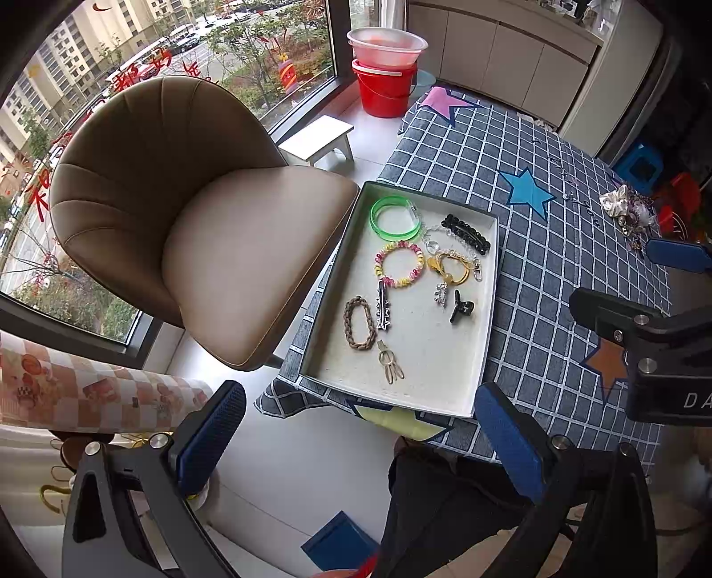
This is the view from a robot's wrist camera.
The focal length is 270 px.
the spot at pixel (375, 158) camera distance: 47.6 inches
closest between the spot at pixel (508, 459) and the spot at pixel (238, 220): The spot at pixel (508, 459)
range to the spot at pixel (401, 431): 12.2 inches
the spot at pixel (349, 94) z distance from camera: 50.2 inches
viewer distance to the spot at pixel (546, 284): 14.3 inches
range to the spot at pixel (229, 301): 19.8 inches
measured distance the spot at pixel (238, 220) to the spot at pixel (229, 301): 7.7 inches
